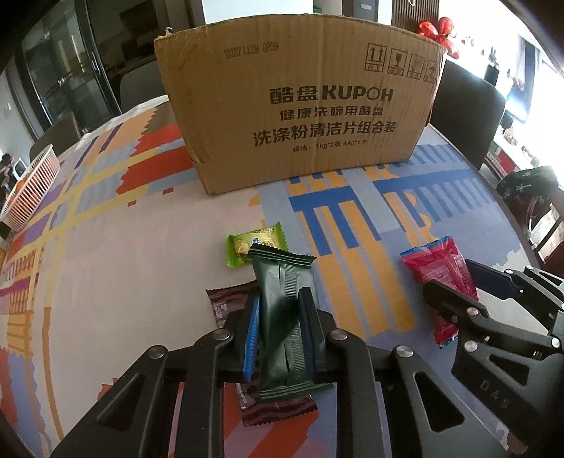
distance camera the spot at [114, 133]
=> Close to 34.6 cm.
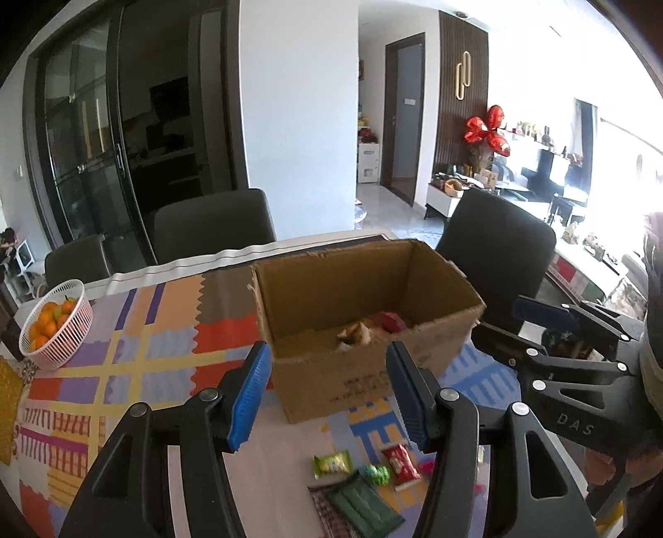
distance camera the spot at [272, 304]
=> Close to 33.9 cm.
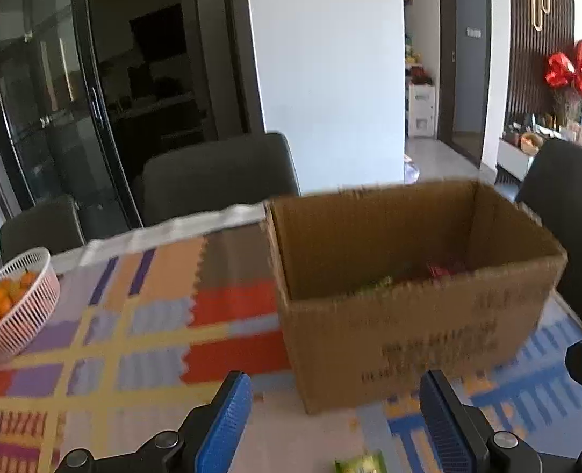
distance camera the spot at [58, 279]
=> Close to 57.8 cm.
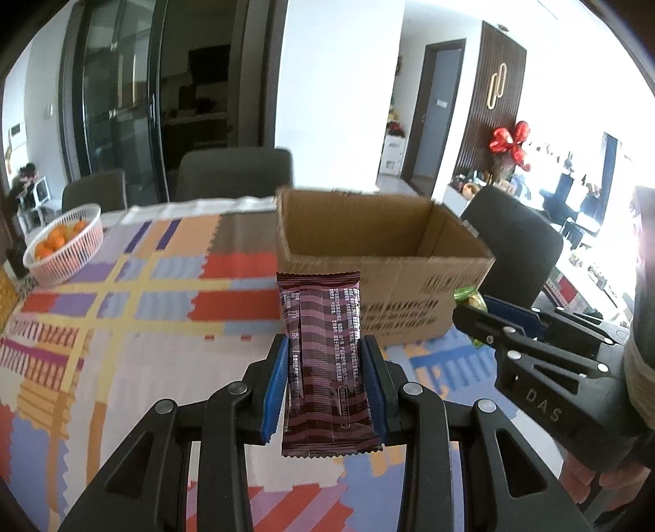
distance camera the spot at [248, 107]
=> Close to 116.3 cm.
